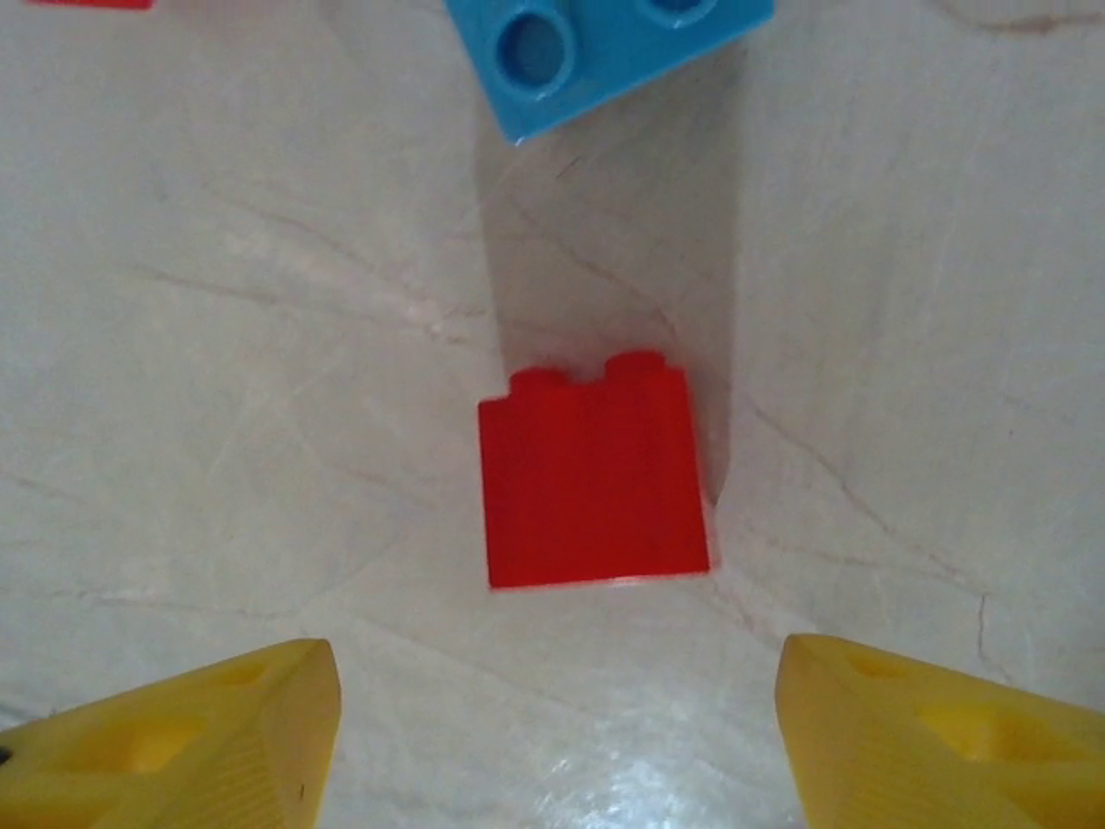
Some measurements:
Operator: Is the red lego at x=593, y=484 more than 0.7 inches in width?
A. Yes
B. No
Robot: A. Yes
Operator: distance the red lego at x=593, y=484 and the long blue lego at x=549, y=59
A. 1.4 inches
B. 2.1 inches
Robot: B. 2.1 inches
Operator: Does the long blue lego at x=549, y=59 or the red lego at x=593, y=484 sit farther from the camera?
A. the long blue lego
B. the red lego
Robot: B. the red lego
